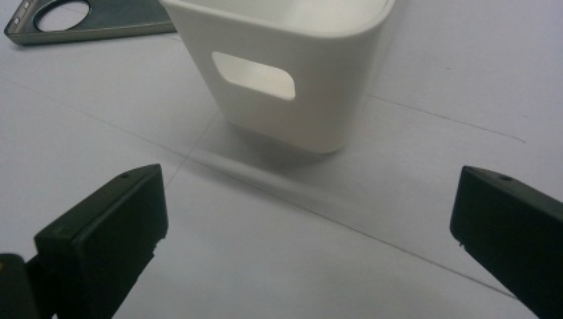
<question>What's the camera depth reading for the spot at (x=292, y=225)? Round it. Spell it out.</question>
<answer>Sixteen centimetres.</answer>
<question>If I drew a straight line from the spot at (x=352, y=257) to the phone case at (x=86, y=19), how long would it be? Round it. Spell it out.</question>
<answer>Thirty-one centimetres.</answer>
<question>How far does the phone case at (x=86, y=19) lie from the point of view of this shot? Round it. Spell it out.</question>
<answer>Twenty-seven centimetres.</answer>
